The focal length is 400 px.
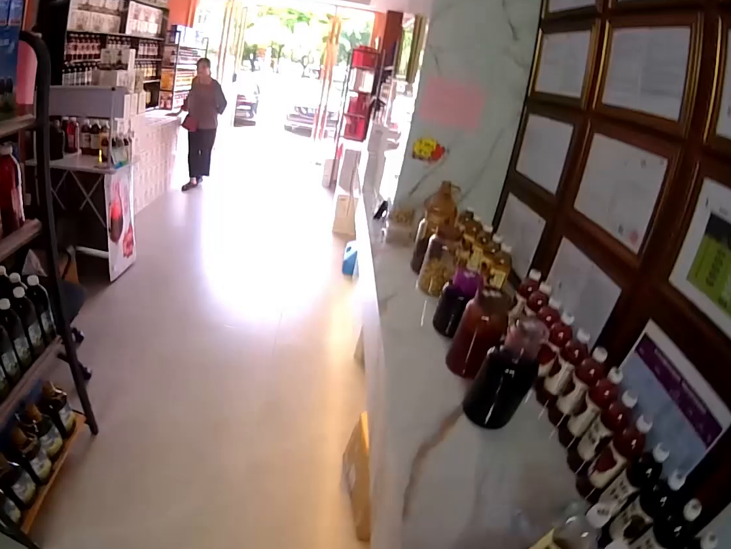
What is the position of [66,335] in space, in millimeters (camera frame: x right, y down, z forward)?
(-1016, 240, 1105)

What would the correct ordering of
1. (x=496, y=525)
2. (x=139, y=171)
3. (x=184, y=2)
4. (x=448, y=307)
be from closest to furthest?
(x=496, y=525), (x=448, y=307), (x=139, y=171), (x=184, y=2)

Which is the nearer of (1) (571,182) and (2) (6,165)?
(2) (6,165)

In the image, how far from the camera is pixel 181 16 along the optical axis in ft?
12.564

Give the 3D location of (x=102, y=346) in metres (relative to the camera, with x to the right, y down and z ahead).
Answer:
(-1.354, 0.410, 1.768)

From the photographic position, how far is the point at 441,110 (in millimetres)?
1625

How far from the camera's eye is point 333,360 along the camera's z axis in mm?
2307

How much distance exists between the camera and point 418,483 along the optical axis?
2.503 feet

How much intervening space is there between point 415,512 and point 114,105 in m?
2.329

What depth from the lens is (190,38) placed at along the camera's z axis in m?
4.259

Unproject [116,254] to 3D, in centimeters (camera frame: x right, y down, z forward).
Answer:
(-157.8, -10.2, 222.5)

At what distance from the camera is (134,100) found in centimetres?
260.5

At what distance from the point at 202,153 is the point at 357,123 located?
67.23 inches

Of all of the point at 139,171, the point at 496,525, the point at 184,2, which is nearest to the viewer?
the point at 496,525

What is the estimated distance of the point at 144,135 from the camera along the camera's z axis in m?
2.973

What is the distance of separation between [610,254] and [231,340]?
1.839m

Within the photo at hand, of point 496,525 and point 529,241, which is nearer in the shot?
point 496,525

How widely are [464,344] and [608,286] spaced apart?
1.530ft

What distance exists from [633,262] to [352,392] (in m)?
1.732

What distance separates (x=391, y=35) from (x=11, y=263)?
392.0 cm

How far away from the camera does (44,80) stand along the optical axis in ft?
2.369

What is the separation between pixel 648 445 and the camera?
64.4 centimetres
